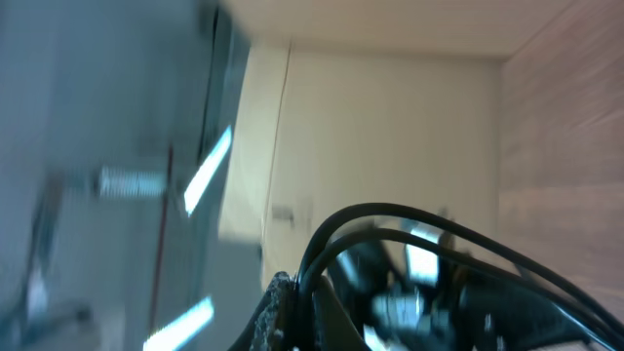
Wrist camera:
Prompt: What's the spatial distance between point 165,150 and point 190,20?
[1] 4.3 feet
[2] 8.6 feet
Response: 1

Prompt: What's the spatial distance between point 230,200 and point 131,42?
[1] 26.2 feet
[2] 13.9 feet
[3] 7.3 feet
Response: 3

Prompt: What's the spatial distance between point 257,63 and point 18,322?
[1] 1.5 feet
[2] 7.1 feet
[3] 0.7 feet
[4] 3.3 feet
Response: 2

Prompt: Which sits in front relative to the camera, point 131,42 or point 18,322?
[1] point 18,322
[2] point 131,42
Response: 1

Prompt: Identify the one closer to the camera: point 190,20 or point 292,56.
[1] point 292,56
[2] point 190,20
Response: 1

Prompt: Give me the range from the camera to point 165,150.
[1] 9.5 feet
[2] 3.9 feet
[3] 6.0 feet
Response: 1

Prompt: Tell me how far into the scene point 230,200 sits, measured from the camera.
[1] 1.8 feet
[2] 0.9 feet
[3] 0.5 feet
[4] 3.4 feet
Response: 4

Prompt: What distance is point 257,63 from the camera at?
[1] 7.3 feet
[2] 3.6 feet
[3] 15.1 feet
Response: 2

